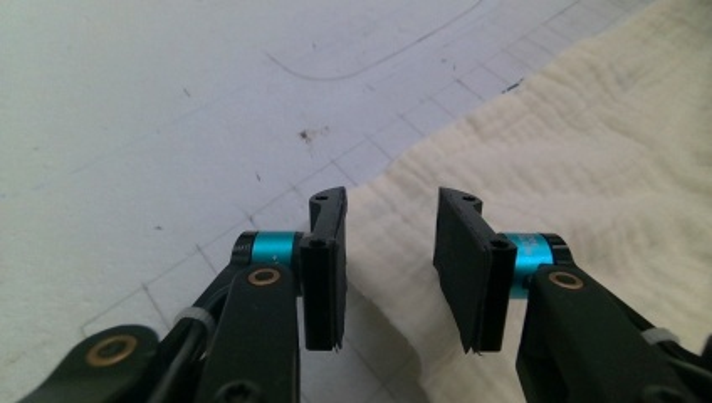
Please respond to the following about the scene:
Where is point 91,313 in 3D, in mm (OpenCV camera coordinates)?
(-79, 34, 109)

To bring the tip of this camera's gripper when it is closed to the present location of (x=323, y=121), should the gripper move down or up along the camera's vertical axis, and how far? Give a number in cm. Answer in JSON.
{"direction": "up", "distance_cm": 4.1}

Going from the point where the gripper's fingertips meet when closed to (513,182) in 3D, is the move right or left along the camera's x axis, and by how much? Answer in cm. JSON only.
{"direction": "right", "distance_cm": 4.8}

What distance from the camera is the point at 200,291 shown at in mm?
115

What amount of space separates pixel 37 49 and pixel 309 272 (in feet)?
0.608

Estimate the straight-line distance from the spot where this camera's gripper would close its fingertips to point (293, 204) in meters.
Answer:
0.040

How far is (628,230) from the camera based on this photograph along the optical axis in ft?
0.408

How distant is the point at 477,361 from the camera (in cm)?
9.1

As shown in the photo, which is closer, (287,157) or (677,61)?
(287,157)

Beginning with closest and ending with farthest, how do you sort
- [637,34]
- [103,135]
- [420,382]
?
[420,382] < [103,135] < [637,34]

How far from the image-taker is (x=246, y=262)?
0.254ft

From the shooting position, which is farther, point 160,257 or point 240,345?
point 160,257

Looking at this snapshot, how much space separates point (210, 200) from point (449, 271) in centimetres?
8.8

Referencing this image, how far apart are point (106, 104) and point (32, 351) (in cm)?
9.8

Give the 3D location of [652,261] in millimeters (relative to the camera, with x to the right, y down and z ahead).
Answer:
(106, 22, 128)

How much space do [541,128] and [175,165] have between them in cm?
15.5

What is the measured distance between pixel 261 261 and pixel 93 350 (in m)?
0.032

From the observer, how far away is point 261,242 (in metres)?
0.079

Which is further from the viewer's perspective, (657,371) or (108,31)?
(108,31)

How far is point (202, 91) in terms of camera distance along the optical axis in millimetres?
161

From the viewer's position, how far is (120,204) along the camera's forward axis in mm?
129

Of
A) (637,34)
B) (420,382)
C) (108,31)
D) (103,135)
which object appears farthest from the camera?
(637,34)

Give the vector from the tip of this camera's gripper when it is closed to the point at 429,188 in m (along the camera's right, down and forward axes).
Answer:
(0.015, -0.011, 0.015)

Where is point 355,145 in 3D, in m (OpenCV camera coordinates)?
(0.000, -0.023, 0.151)

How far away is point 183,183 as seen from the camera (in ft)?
0.442

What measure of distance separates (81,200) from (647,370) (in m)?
0.159

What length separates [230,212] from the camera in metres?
0.130
